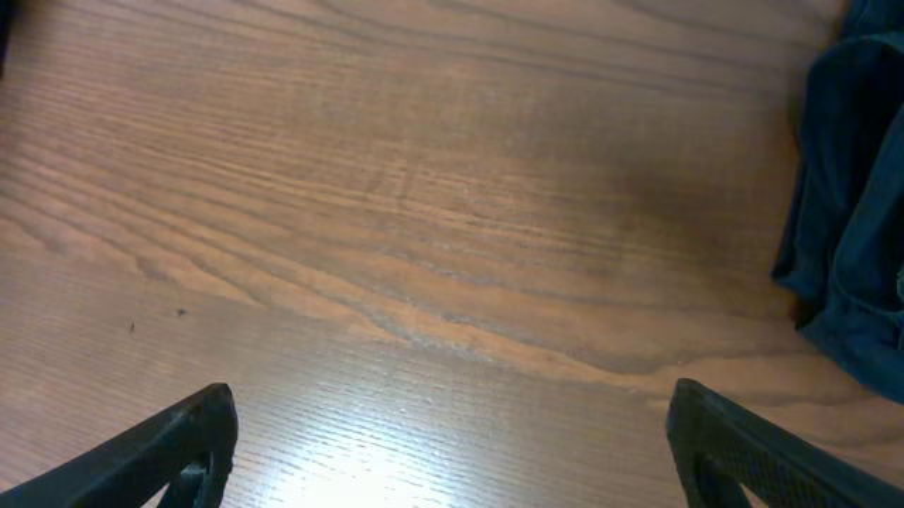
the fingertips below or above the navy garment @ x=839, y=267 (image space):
below
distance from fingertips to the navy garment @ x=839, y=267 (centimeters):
25
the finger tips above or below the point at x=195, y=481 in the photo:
above
